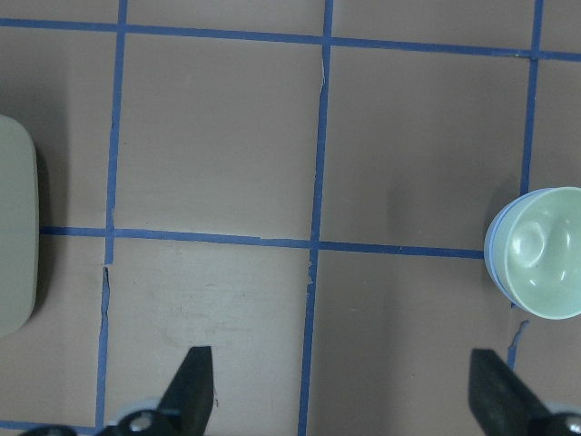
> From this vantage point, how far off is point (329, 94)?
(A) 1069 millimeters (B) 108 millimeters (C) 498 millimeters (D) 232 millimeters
(C) 498 millimeters
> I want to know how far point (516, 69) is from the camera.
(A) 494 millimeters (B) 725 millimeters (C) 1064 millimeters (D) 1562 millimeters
(A) 494 millimeters
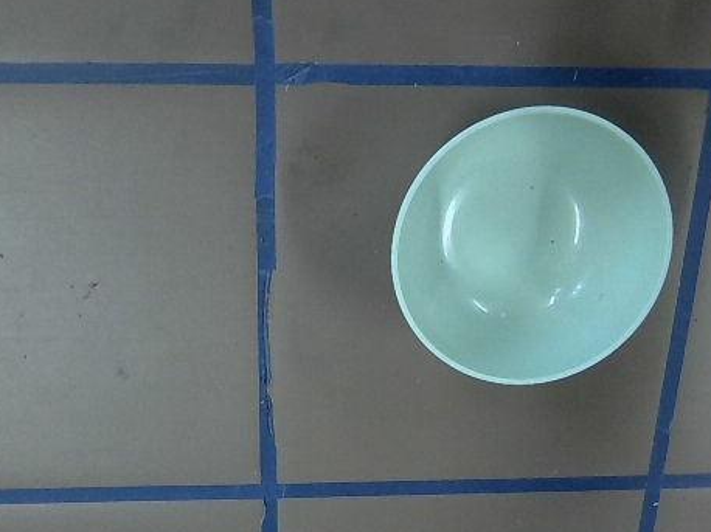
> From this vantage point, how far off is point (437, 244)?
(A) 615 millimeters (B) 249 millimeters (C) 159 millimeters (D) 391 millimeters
(D) 391 millimeters
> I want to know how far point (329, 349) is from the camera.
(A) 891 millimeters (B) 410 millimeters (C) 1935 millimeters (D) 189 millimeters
(B) 410 millimeters
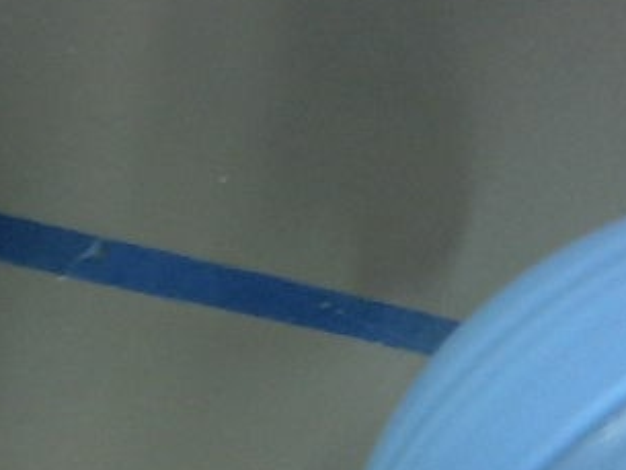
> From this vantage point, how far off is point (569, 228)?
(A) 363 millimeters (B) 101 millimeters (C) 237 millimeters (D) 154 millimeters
(C) 237 millimeters
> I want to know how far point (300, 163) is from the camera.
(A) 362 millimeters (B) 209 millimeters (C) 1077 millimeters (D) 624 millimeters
(B) 209 millimeters
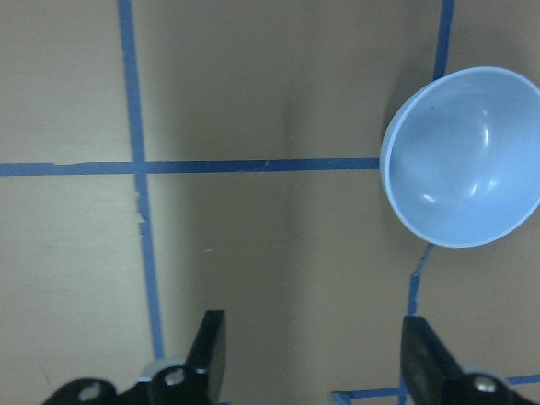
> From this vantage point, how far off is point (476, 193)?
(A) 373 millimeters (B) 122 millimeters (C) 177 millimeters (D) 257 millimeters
(A) 373 millimeters
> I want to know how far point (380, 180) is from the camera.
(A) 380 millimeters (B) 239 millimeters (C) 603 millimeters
(A) 380 millimeters
